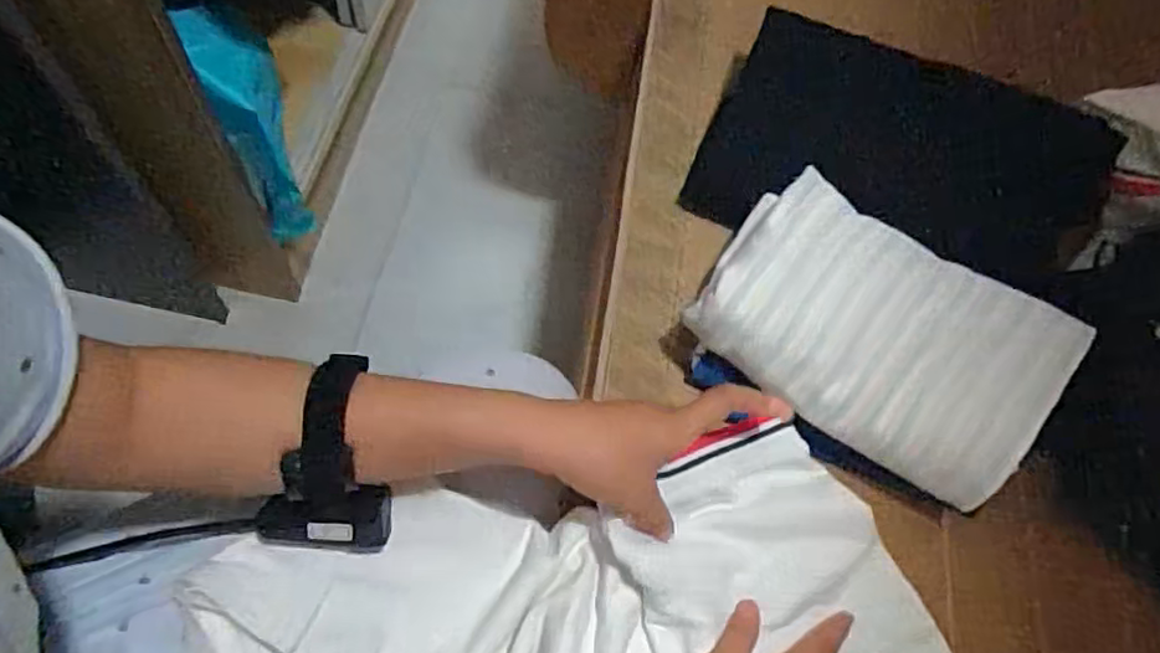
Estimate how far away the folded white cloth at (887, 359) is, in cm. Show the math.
Edges: (725, 247), (1040, 428)
Actual size ≈ 24.6 cm
Apparent size = √((1040 − 725)² + (428 − 247)²) = 363 px
Focal length ≈ 770 px
Depth = focal length × actual size ÷ apparent size = 770 × 24.6 ÷ 363 = 52.2 cm
